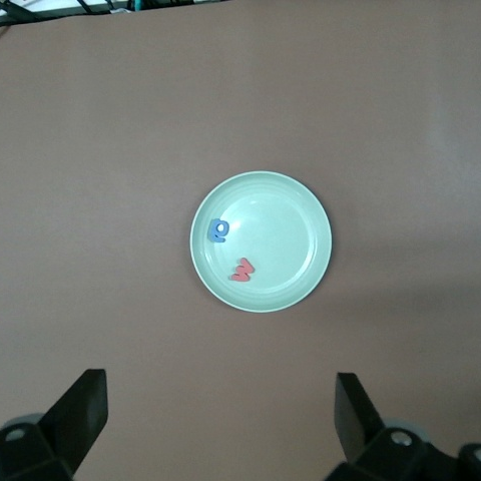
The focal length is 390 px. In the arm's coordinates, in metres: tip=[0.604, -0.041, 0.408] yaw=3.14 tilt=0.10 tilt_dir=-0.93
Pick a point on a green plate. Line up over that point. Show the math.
Green plate: pixel (260, 234)
Where the gripper would land: (256, 283)
Offset right in the picture ≈ 0.007 m
Offset up in the picture ≈ 0.071 m
Picture right, in the arm's axes = (cos(yaw), sin(yaw)) = (cos(3.14), sin(3.14)) = (-1.000, 0.002)
Picture up, in the arm's axes = (-sin(yaw), cos(yaw)) = (-0.002, -1.000)
Move = offset right × picture right + offset up × picture up = 0.007 × (-1.000, 0.002) + 0.071 × (-0.002, -1.000) = (-0.007, -0.071) m
Goal = tip + move = (0.604, -0.041) + (-0.007, -0.071) = (0.597, -0.112) m
Length of the move = √((-0.007)² + (-0.071)²) = 0.071 m
Lined up already (within 0.02 m)? 0.071 ≥ 0.02, so no
